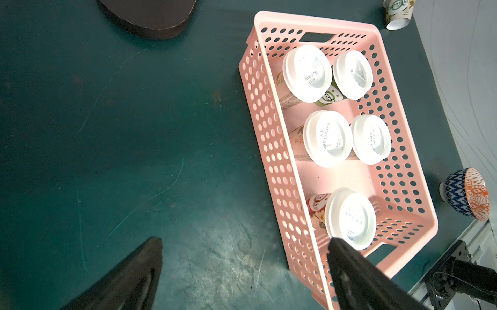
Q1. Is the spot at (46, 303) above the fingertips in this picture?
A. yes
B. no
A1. B

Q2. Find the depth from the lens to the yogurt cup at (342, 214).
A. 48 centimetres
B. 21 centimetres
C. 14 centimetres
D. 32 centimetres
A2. B

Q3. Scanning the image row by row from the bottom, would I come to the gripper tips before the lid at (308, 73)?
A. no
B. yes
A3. B

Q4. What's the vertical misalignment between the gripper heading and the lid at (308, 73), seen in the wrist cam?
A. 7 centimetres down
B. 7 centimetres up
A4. B

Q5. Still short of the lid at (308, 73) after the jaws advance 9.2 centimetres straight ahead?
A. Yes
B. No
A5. A

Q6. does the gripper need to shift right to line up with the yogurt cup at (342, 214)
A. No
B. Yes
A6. B

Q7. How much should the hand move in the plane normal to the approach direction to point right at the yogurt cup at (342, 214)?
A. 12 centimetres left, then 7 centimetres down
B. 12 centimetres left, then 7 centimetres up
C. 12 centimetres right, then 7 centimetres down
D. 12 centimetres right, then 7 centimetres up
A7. C

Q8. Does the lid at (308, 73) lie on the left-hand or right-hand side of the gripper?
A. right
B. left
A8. A

